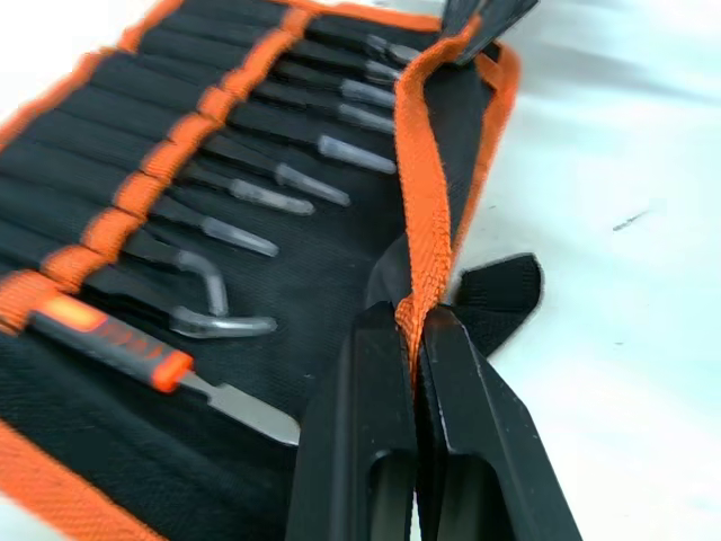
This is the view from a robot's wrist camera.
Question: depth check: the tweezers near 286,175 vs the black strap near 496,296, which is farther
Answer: The tweezers.

